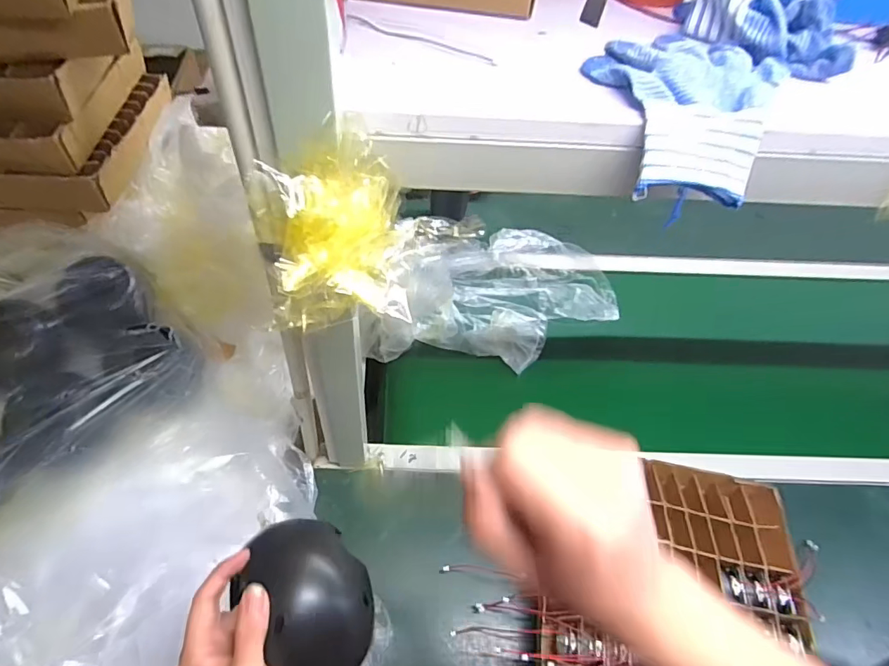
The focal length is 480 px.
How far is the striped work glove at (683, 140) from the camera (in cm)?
35.4
